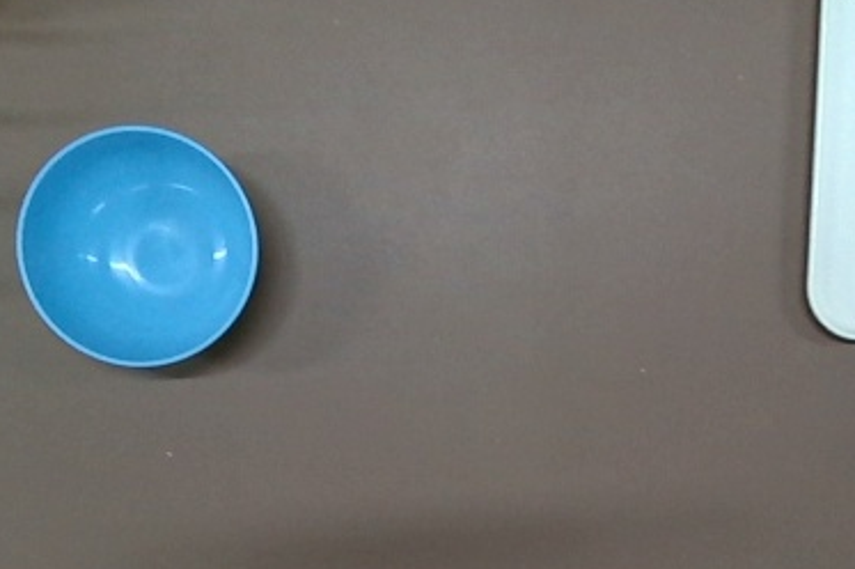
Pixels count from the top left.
Give your best guess for how wide the round blue bowl is. Report lengths in cm. A rough figure will do.
Answer: roughly 13 cm
Could you estimate how far the round blue bowl is from the camera, in cm? A rough figure will do.
Answer: 53 cm or so.
